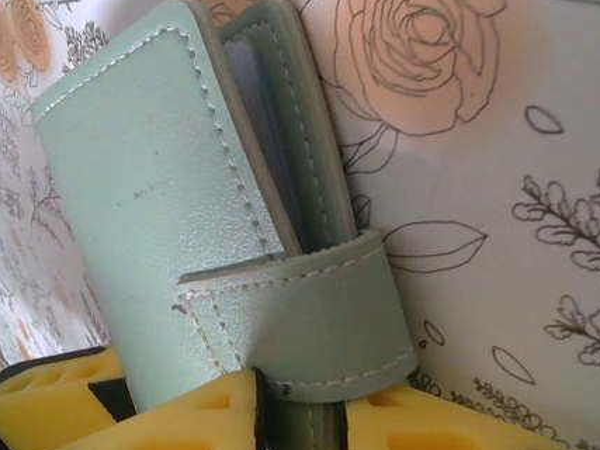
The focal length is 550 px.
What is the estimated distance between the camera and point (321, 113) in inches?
3.35

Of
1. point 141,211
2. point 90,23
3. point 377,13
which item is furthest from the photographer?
point 90,23

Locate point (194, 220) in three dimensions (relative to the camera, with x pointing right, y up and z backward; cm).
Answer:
(-1.7, 0.1, -8.9)

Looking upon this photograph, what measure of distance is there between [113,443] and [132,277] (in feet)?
0.139

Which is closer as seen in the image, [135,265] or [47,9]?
[135,265]

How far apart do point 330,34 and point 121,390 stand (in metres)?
0.115

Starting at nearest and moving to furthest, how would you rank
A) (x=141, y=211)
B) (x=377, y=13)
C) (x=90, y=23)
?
(x=377, y=13), (x=141, y=211), (x=90, y=23)

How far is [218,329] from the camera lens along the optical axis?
92 mm

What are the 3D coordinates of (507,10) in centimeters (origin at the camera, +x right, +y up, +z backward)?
(2.3, 2.4, -6.0)

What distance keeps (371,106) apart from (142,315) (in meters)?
0.062

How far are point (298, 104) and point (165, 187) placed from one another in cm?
2.6

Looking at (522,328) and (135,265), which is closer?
(522,328)

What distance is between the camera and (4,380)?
173 millimetres

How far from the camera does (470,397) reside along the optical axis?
0.090 meters

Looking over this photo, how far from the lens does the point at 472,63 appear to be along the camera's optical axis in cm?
6.6

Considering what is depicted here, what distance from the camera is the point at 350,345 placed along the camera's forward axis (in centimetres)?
8.2

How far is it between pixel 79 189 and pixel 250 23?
0.160ft

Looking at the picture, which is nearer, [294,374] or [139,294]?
[294,374]

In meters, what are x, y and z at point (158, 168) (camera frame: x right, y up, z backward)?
(-0.023, 0.009, -0.089)

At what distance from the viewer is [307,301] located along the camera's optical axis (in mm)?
81

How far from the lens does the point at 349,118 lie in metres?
0.085

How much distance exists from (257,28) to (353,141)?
0.024 m

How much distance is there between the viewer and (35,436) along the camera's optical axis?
161 mm
